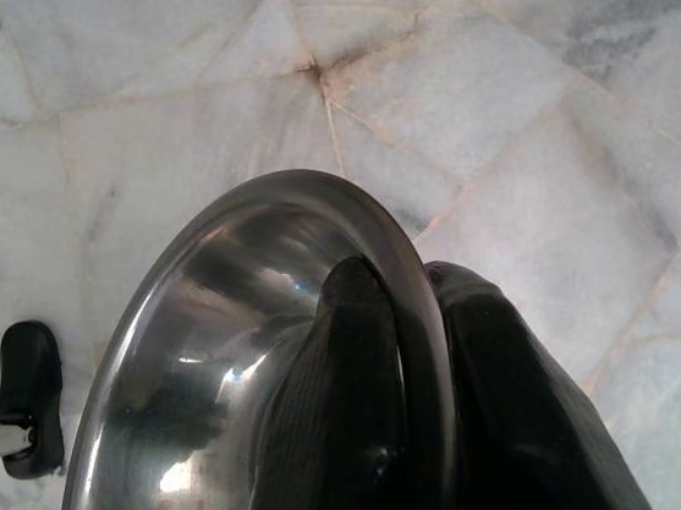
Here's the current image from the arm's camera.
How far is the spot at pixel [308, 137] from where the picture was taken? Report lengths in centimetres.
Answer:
Estimated at 67.7 cm.
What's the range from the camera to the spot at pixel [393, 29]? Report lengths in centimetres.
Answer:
Somewhere near 69.0 cm.
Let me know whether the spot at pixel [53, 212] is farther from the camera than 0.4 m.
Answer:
Yes
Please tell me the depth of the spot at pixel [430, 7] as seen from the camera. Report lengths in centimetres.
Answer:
Around 69.4 cm.
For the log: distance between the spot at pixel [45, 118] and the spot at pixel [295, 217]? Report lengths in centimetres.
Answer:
It's about 71.3 cm.
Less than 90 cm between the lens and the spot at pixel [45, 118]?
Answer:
Yes
